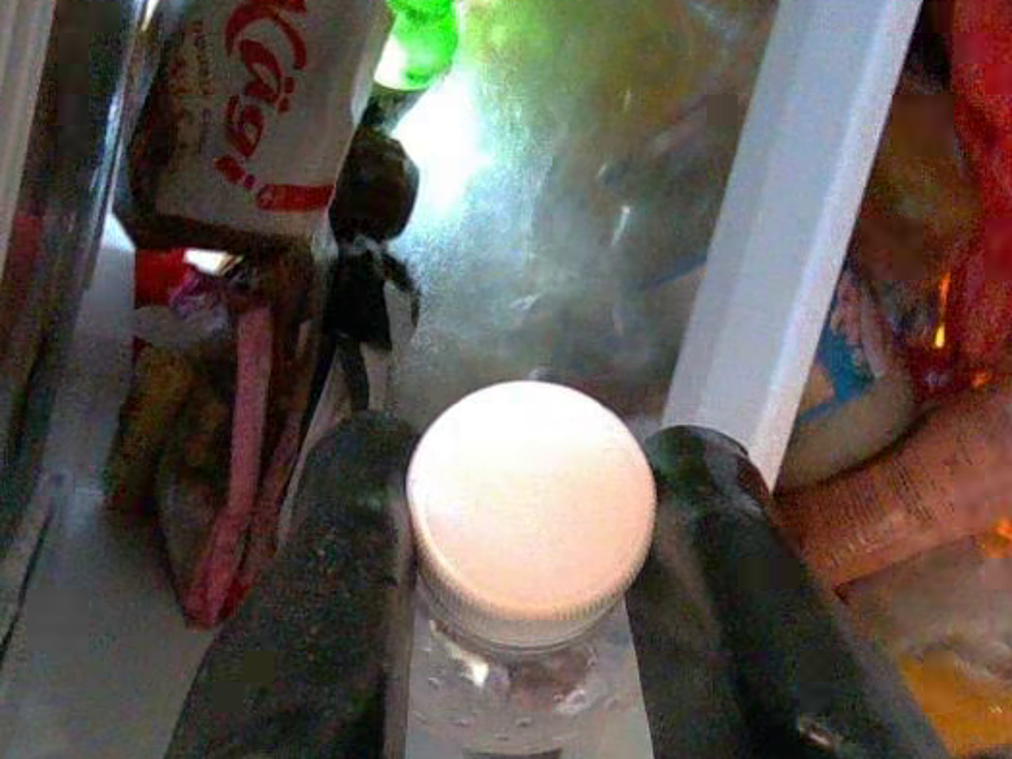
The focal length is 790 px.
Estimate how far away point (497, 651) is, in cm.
8.9
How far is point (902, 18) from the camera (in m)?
0.17
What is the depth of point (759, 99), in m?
0.18
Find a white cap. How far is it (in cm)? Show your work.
Position in the image: (530, 481)
Endpoints: (531, 383), (531, 646)
Size in the image = 646 - 383 = 263 px
Actual size ~ 3.0 cm
Depth = focal length * actual size / size in the image = 790 * 3.0 / 263 = 9.0 cm
